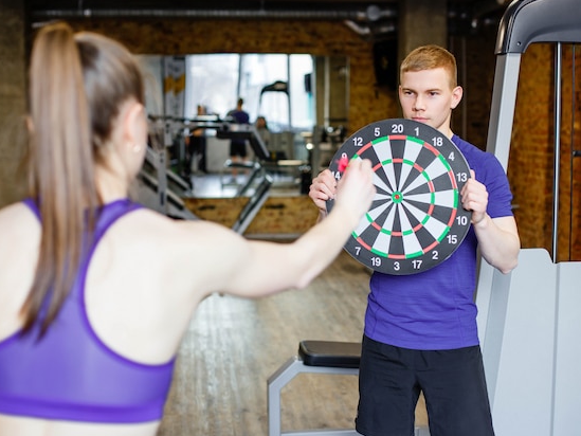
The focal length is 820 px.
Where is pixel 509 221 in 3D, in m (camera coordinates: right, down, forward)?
(0.55, 0.01, 2.06)

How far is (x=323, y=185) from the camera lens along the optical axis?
2099 mm

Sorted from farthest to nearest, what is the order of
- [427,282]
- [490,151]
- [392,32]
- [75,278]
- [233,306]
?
[392,32] → [233,306] → [490,151] → [427,282] → [75,278]

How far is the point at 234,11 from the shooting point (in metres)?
8.25

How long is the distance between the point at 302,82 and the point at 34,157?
861 centimetres

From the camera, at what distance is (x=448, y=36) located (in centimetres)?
855

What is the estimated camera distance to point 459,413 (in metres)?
2.03

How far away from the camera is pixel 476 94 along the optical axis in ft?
31.2

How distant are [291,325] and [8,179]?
3665 mm

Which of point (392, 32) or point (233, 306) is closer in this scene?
point (233, 306)

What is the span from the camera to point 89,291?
41.6 inches

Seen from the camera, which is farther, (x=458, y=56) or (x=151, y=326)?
(x=458, y=56)

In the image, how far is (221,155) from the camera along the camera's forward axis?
379 inches

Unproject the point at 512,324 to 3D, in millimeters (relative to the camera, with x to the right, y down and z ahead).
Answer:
(709, 339, 2612)

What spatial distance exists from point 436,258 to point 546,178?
5.77m

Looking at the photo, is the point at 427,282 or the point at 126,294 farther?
the point at 427,282

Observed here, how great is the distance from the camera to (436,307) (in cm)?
204

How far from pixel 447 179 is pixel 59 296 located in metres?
1.22

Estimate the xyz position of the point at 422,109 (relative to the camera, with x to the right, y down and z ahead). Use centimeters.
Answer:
(34, -28, 212)

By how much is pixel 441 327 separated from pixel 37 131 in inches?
49.5

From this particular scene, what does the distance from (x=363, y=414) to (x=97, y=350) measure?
4.04 ft

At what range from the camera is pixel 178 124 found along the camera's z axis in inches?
295

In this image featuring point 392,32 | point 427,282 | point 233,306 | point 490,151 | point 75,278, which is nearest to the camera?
point 75,278
